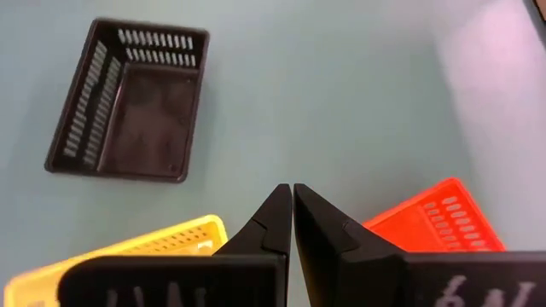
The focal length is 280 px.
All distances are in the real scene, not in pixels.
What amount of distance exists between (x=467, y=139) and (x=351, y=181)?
152mm

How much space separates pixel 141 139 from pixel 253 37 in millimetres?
176

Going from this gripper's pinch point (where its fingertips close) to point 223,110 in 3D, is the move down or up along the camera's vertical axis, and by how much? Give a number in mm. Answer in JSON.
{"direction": "up", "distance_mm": 63}

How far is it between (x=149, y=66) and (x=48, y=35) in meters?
0.122

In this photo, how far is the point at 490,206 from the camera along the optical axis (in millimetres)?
293

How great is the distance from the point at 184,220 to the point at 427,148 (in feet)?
0.885

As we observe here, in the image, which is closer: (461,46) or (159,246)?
(159,246)

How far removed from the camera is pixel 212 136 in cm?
29.0

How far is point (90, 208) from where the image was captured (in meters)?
0.255

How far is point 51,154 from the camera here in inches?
8.54

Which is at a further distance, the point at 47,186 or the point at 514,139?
the point at 514,139

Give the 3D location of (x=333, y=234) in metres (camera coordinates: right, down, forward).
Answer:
(0.014, 0.020, 0.066)

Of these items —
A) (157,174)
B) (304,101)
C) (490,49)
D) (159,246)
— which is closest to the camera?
(159,246)

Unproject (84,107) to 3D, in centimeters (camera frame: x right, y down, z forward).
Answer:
(-17.1, -4.0, 24.9)

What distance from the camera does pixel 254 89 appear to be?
312mm

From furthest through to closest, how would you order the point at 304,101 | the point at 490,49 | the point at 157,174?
the point at 490,49 > the point at 304,101 > the point at 157,174

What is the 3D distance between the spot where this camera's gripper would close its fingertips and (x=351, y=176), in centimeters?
19.4

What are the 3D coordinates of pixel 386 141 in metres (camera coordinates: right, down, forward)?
(0.127, -0.012, 0.307)

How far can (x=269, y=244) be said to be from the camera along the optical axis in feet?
0.203

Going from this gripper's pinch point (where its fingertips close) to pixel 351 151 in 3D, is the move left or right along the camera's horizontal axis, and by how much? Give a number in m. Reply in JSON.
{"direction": "right", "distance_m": 0.075}

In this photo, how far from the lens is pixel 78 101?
0.241m

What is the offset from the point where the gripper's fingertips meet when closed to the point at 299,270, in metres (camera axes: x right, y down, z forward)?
(0.014, 0.092, 0.146)

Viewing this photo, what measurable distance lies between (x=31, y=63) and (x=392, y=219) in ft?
1.362

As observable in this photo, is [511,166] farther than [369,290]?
Yes

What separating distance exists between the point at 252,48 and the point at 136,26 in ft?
0.413

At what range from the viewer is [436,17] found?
37.4 centimetres

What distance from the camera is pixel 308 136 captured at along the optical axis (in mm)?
300
